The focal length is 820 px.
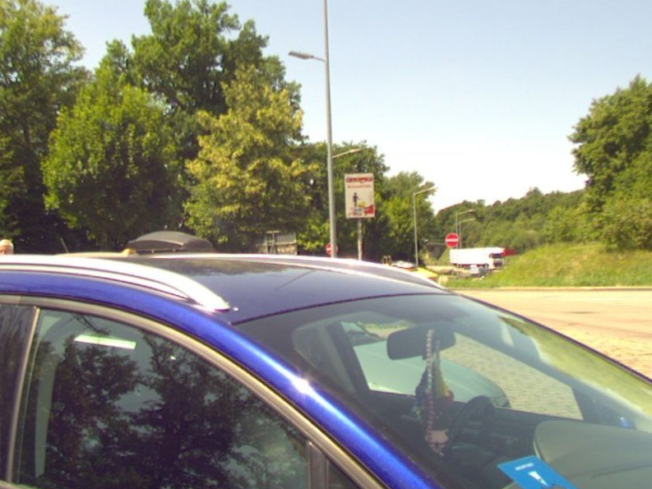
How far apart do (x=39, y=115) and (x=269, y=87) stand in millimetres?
31044

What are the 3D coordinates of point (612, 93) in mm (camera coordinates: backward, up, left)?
(-53007, 8889, -16978)

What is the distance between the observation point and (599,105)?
176ft

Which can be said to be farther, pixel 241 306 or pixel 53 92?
pixel 53 92

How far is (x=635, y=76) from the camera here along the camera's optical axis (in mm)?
51382

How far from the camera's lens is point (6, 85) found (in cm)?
4506

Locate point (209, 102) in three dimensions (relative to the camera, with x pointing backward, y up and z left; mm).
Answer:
(-73075, 12383, 10676)

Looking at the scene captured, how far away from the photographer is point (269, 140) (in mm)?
24677

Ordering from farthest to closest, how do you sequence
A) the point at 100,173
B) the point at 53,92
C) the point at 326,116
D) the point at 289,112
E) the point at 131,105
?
the point at 53,92 → the point at 131,105 → the point at 100,173 → the point at 326,116 → the point at 289,112

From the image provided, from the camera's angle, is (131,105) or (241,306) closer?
(241,306)

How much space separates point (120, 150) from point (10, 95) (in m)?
11.7

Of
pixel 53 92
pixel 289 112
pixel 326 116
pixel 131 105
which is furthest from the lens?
pixel 53 92

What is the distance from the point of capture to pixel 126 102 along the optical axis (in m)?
34.5

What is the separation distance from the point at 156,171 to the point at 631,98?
2977cm

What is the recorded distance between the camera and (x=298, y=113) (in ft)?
80.4

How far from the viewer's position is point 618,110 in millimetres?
50931

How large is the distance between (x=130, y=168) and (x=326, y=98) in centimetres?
1058

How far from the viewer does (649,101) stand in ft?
164

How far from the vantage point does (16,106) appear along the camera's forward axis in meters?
41.7

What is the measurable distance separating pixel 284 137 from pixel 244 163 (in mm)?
1380

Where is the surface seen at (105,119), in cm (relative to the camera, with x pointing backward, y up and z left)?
(-3386, 515, 938)

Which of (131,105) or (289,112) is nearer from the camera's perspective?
(289,112)

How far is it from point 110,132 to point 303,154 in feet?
41.4
